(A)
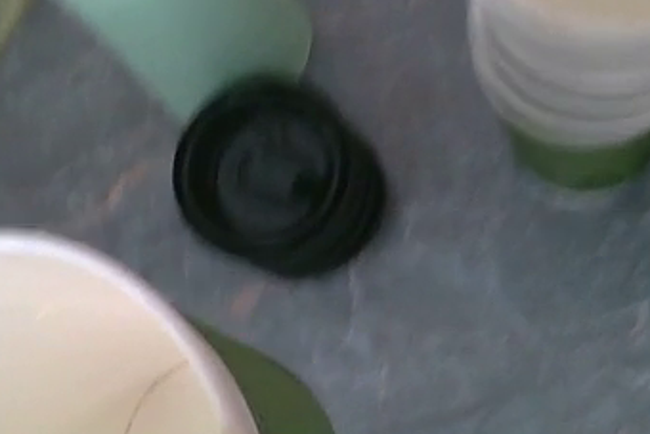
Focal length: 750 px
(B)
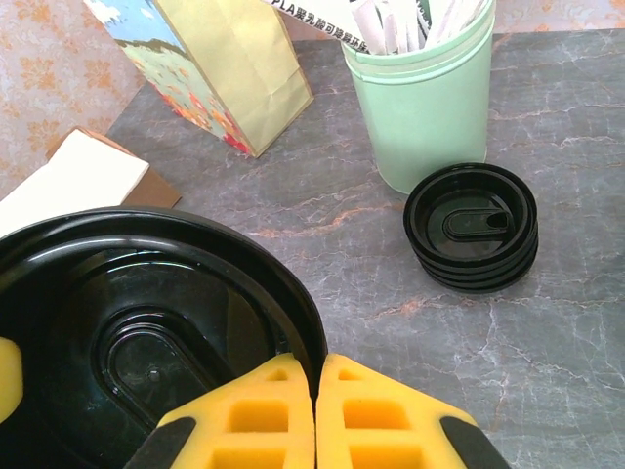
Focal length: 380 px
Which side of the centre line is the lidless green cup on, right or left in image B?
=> Right.
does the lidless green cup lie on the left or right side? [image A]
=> Left.
